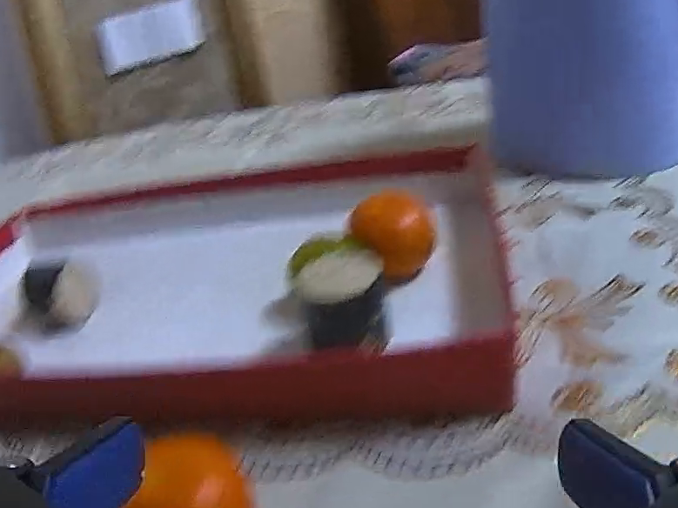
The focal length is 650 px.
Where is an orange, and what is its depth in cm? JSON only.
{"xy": [395, 223], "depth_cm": 29.8}
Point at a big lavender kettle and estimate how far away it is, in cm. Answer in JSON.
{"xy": [594, 46], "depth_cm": 36.6}
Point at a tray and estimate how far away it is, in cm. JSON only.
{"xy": [192, 332], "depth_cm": 30.6}
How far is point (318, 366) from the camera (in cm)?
21.4
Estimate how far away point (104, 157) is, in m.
0.67
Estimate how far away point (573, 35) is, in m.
0.37
